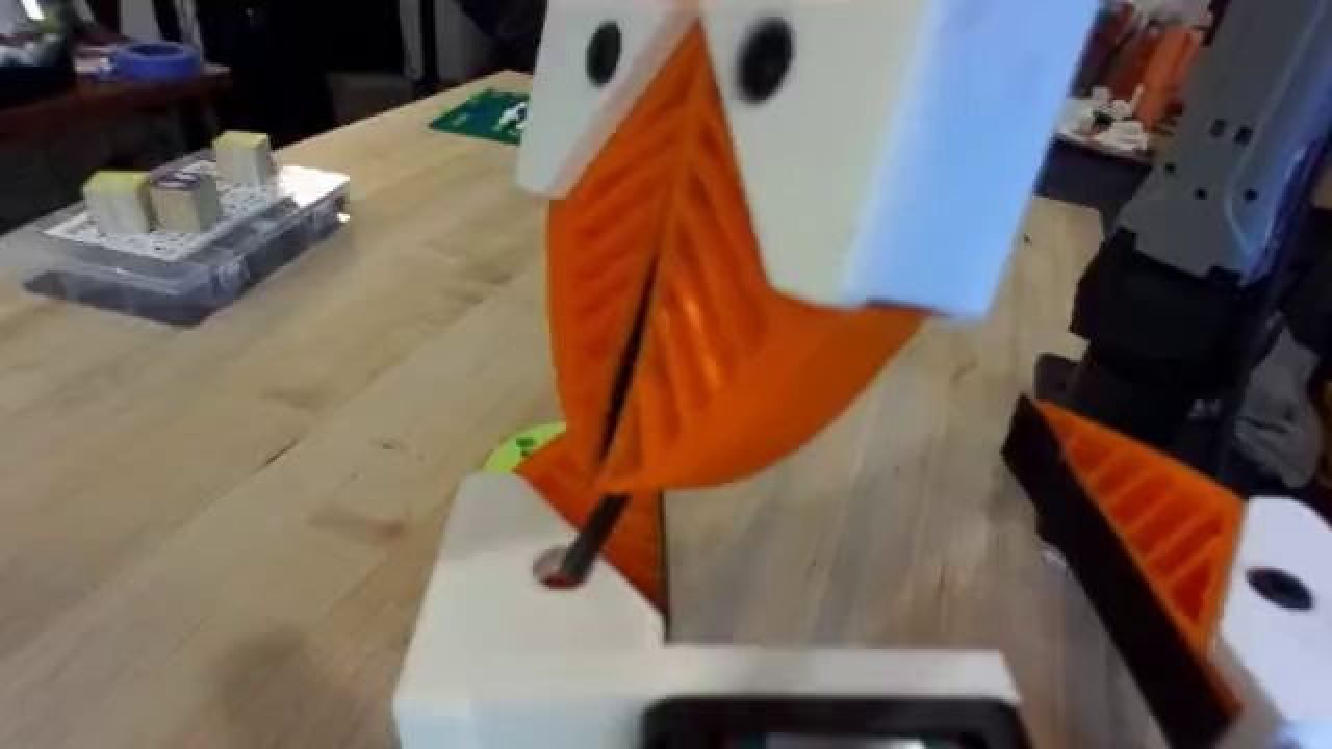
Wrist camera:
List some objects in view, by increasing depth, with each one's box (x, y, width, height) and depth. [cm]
yellow-green round object: [483, 422, 83, 50], 38.9 cm
clear plastic box: [0, 152, 350, 173], 47.0 cm
small wooden block: [83, 171, 71, 62], 47.5 cm
small wooden block: [148, 173, 75, 60], 48.7 cm
small wooden block: [214, 131, 63, 56], 56.1 cm
green circuit board: [429, 89, 100, 55], 89.1 cm
blue tape roll: [110, 42, 92, 39], 115.3 cm

